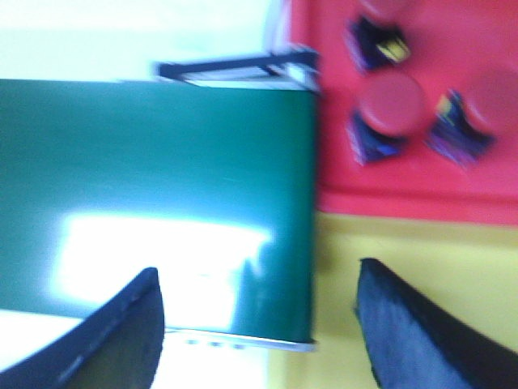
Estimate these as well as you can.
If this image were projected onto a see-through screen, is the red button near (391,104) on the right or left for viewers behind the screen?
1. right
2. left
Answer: 2. left
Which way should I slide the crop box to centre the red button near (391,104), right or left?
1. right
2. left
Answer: 1. right
